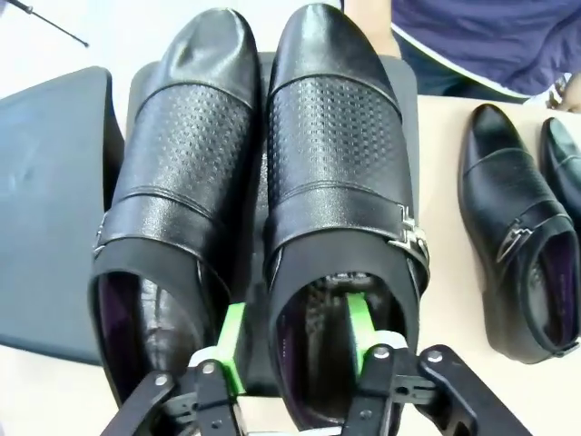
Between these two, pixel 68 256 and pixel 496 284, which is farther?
pixel 496 284

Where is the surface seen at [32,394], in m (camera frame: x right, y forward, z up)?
(-0.329, 0.279, -0.217)

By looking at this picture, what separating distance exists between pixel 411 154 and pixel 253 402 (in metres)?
0.257

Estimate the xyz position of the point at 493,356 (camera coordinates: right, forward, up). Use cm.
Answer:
(21.3, 28.3, -14.0)

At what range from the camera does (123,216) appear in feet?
0.451

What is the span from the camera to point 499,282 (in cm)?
25.0

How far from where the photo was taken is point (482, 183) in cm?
28.5

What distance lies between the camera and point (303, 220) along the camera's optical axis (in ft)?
0.415

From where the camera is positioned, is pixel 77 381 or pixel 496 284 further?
pixel 77 381

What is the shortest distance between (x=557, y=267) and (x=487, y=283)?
0.076 meters

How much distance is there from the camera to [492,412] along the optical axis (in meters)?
0.063

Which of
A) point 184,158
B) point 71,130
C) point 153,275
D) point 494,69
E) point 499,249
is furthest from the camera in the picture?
point 494,69

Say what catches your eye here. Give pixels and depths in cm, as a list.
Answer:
- black stand (137, 86): 21.4 cm

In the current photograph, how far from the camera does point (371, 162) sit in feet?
0.489

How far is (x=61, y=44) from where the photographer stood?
1.490m

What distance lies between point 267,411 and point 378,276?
0.786 ft

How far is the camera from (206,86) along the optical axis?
16.9 centimetres

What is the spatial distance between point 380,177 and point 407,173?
2.3 cm
